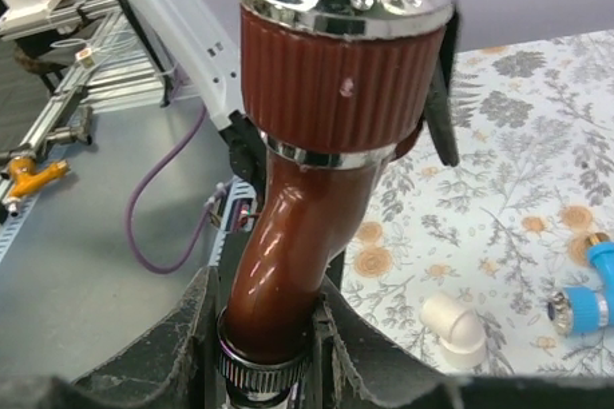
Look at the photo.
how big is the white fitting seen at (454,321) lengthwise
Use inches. 3 in.
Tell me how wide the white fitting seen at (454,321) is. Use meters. 0.03 m.
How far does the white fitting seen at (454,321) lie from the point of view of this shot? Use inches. 16 in.
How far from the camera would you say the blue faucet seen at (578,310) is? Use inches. 16 in.
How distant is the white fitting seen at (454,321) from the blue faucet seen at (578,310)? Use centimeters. 10 cm.
